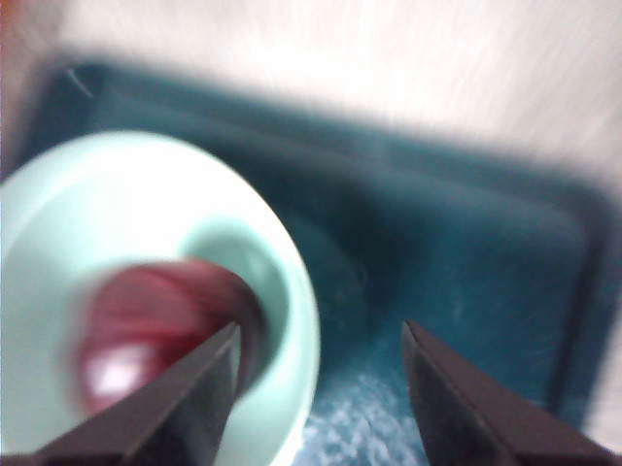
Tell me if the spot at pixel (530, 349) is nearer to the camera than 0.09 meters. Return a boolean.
False
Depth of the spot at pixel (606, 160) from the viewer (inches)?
Looking through the camera, the spot at pixel (606, 160) is about 6.6 inches away.
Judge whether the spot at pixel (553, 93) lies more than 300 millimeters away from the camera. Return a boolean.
False
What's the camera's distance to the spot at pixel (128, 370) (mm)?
In camera coordinates, the spot at pixel (128, 370) has a depth of 127 millimeters.
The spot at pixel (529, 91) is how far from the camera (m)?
In this image, the depth of the spot at pixel (529, 91) is roughly 0.176 meters.
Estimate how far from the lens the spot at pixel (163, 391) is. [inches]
Looking through the camera, the spot at pixel (163, 391) is about 3.4 inches away.
